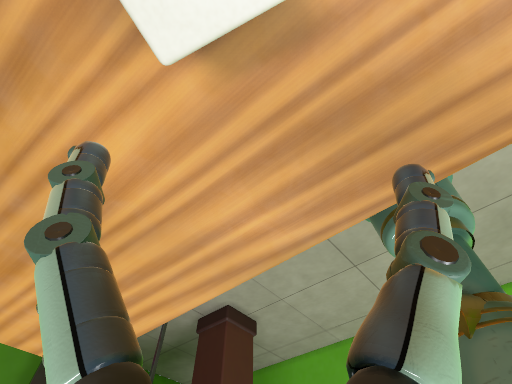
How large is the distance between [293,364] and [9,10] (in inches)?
119.59

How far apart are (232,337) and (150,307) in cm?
165.7

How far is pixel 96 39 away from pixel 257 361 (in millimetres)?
3067

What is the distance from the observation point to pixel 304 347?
2601 mm

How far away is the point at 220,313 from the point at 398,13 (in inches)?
86.22

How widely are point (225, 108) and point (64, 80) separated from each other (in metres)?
0.172

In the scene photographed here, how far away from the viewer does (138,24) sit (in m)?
0.198

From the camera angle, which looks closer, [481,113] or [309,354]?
[481,113]

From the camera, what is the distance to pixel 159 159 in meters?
0.369

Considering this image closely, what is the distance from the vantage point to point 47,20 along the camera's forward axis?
0.901 feet

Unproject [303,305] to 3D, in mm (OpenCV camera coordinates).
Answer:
(355, 849, 2178)

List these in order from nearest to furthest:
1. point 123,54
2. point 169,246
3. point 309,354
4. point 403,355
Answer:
point 403,355 → point 123,54 → point 169,246 → point 309,354

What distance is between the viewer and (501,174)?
56.75 inches

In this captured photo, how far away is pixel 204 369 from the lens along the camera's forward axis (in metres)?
1.936

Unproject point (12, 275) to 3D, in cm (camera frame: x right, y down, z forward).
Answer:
(-43.4, 14.9, 51.9)

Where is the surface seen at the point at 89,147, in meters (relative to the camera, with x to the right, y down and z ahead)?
(-0.048, -0.013, 0.083)

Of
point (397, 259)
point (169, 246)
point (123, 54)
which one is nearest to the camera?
point (397, 259)

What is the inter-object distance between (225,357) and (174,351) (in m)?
1.006

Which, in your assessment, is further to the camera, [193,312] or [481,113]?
[193,312]

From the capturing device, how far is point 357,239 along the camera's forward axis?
1.733 m

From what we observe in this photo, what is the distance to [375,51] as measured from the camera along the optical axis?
29.1 cm

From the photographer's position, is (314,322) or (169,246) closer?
(169,246)

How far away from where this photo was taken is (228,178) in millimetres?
387
